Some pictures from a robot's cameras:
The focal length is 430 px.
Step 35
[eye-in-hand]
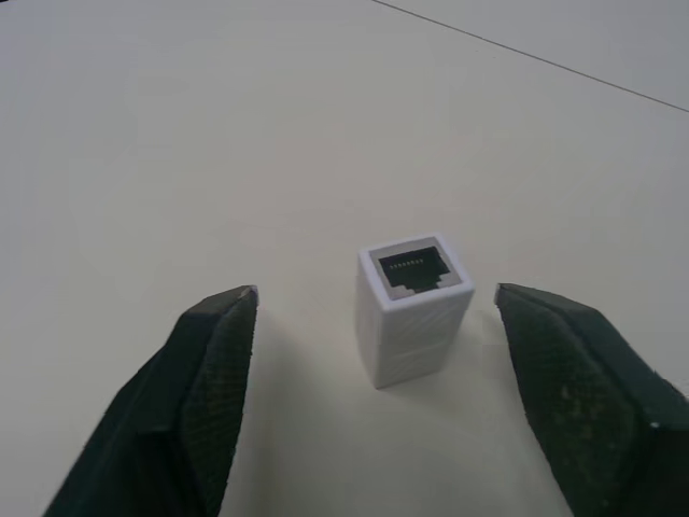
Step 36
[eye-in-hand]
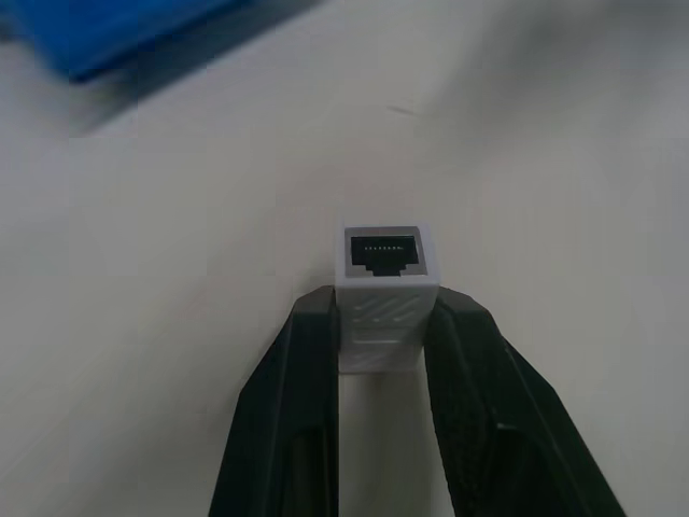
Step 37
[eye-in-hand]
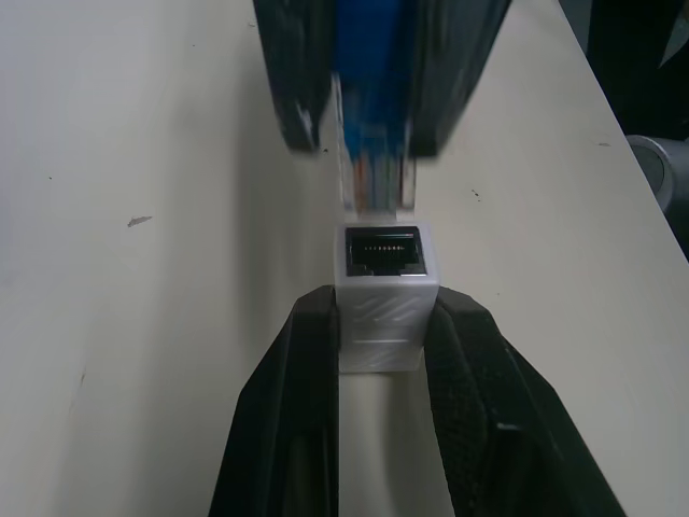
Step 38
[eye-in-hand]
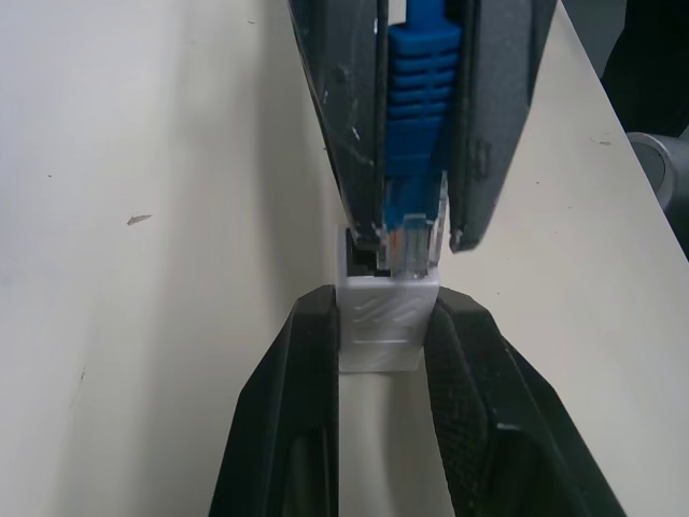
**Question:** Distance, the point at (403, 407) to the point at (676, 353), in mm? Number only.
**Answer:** 75

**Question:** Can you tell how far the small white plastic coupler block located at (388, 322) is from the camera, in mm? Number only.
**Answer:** 87

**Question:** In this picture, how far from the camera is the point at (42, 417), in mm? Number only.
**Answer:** 96

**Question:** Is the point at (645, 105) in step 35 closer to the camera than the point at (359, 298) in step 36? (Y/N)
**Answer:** N

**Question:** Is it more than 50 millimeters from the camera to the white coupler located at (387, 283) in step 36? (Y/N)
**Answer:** Y

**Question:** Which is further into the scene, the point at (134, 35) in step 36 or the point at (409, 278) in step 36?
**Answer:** point at (134, 35) in step 36

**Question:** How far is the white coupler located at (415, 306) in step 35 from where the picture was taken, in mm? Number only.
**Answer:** 88

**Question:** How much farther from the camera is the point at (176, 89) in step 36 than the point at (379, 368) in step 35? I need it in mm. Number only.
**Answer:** 56

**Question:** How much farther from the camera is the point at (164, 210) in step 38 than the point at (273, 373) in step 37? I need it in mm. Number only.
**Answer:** 57

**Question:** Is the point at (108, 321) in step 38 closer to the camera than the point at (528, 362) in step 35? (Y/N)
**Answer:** N

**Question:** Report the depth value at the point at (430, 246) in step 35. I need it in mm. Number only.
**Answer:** 98

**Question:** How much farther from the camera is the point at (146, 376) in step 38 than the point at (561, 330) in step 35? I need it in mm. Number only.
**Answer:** 29

